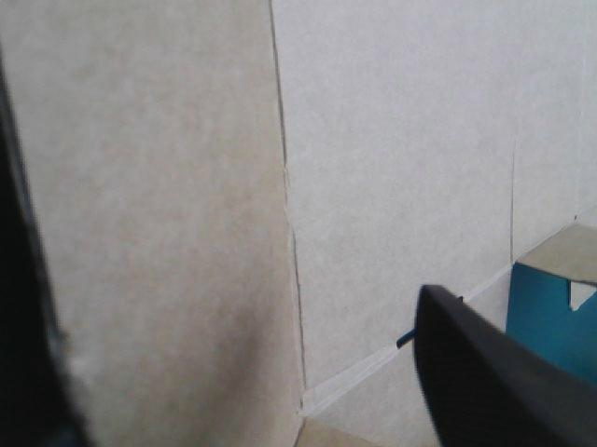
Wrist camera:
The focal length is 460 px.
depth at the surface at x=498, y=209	26 centimeters
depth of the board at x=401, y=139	19 centimeters
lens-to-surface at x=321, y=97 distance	16 centimeters
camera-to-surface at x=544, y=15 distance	26 centimeters
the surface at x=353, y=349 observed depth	19 centimeters
